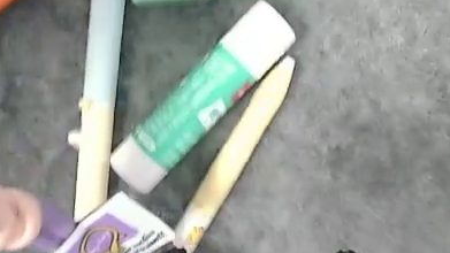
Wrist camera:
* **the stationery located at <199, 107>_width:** 1.9 cm
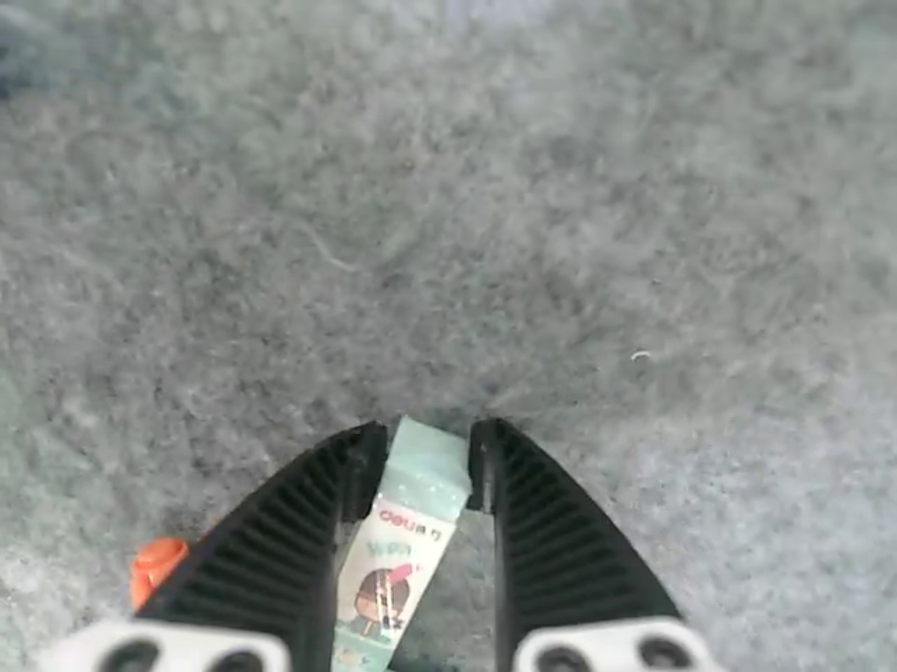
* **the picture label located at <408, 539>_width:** 1.7 cm
